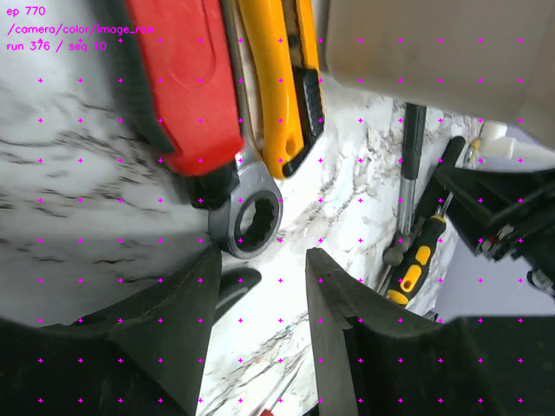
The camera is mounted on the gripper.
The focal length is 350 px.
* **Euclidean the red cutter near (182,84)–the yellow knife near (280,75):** 2.0 in.
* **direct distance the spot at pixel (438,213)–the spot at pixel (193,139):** 13.7 in.
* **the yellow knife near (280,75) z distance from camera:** 5.1 in.
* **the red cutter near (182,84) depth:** 3.6 in.
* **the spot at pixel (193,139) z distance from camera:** 3.9 in.
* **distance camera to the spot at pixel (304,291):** 9.2 in.
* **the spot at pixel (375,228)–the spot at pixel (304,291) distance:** 4.2 in.
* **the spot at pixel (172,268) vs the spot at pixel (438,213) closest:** The spot at pixel (172,268).
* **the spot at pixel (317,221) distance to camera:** 8.6 in.
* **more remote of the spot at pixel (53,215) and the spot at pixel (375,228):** The spot at pixel (375,228).
